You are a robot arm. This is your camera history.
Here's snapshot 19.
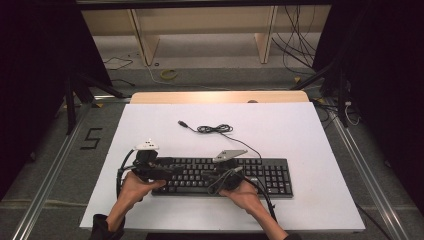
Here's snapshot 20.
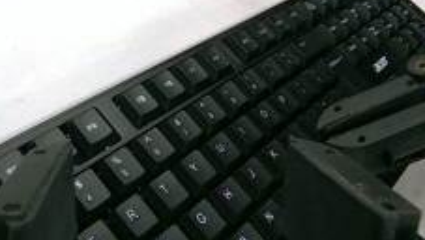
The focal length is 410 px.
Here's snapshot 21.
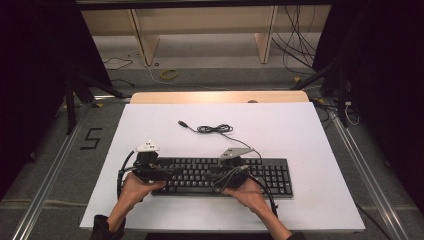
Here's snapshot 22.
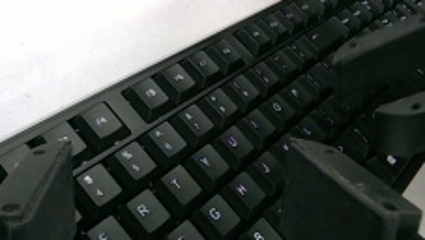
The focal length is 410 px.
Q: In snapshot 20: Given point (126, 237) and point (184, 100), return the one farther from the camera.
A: point (184, 100)
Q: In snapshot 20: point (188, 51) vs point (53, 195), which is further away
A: point (188, 51)
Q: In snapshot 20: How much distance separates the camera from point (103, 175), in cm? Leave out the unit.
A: 16.0
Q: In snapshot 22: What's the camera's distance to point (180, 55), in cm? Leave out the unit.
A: 21.0
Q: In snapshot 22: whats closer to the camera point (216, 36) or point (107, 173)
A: point (107, 173)
